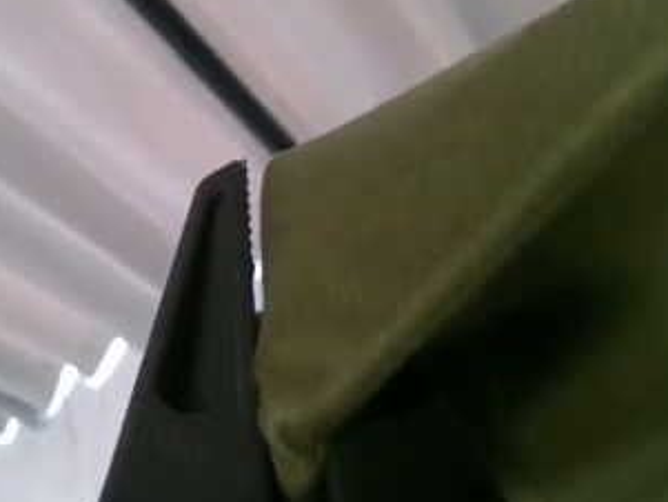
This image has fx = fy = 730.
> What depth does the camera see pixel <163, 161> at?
About 4.2 ft.
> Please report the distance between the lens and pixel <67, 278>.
The camera is 4.7 ft from pixel <67, 278>.
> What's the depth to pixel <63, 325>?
The depth is 5.0 ft.
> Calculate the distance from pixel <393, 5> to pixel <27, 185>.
They're about 2.3 ft apart.
